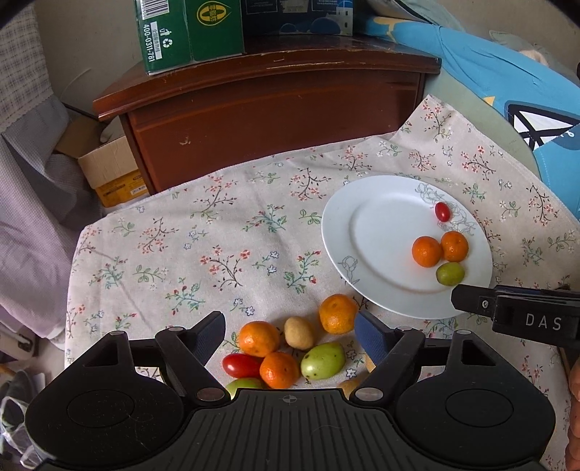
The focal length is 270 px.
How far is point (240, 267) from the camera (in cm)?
27.1
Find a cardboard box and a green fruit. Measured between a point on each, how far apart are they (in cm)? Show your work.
Cardboard box: at (180, 33), depth ~ 20.0 cm
Green fruit: at (325, 360), depth ~ 18.8 cm
Gap in the image plane ~ 34.3 cm
Depth gap = 20.0 - 18.8 = 1.2 cm
Straight-line distance = sqrt(gap in the image plane**2 + depth gap**2) = sqrt(34.3**2 + 1.2**2) = 34.3 cm
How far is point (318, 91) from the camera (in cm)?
31.9
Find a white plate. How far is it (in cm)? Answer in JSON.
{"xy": [373, 220], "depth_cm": 30.2}
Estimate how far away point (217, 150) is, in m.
0.339
